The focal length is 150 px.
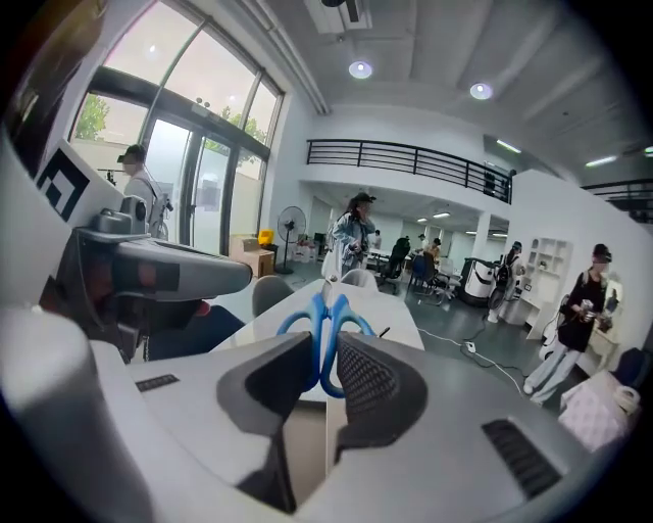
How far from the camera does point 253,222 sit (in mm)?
3377

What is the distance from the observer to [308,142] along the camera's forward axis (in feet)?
13.08

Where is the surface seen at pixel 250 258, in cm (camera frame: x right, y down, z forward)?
(-136.3, 0.9, 255.4)

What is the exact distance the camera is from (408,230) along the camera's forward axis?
256.40 inches

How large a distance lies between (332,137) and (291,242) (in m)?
3.35

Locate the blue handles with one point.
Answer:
(327, 325)

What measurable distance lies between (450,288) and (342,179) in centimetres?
389.1

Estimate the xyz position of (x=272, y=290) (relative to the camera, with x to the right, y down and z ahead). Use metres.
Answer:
(-0.312, 0.184, 0.841)

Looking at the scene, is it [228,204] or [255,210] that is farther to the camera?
[255,210]

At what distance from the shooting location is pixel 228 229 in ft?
8.65

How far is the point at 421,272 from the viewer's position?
2850 mm

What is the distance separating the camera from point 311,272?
11.750 ft

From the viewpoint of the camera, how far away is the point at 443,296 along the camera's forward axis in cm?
269.3

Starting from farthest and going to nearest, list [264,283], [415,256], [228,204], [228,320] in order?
1. [415,256]
2. [228,204]
3. [264,283]
4. [228,320]

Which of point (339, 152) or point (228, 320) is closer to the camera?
point (228, 320)

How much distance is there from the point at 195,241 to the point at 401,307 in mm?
2951

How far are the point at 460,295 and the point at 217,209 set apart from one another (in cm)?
540.3

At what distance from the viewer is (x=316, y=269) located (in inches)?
153.44
